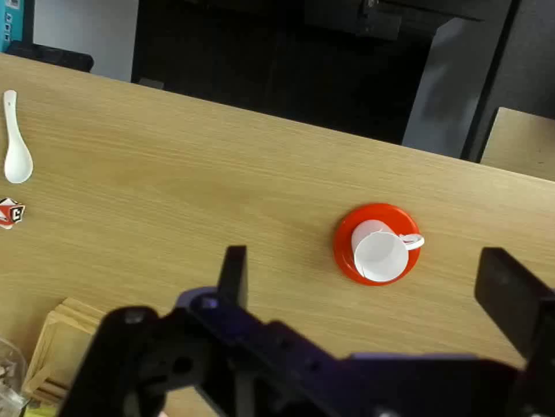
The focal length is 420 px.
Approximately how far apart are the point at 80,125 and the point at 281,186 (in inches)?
12.61

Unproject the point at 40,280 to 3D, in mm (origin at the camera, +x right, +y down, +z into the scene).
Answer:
(-398, 121, 722)

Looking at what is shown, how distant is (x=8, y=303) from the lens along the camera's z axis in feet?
2.42

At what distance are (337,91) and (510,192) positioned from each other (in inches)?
30.18

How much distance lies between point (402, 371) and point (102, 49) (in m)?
1.21

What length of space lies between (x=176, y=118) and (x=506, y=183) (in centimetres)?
51.0

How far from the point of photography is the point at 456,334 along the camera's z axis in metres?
0.70

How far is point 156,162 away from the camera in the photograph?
0.66 m

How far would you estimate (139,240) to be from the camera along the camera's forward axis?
0.69 meters

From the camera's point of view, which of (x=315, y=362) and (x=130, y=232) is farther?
(x=130, y=232)

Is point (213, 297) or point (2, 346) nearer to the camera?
point (213, 297)

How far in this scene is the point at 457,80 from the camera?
946 millimetres

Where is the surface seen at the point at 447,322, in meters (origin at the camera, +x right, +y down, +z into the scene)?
(0.282, 0.189, 0.698)

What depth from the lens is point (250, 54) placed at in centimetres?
129.6

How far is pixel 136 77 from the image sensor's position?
1365 mm

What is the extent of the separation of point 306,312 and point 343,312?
0.06m

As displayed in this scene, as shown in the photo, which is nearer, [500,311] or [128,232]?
[500,311]

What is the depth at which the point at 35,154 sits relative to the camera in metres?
0.67

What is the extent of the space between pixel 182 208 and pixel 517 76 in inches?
24.36

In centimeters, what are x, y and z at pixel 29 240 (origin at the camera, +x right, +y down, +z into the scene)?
(-40.7, 5.2, 70.5)

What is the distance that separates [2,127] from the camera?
0.66 meters

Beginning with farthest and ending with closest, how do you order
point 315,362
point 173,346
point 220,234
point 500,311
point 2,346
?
point 2,346 > point 220,234 > point 500,311 > point 173,346 > point 315,362

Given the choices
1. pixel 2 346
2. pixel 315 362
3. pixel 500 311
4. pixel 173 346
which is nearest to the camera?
pixel 315 362
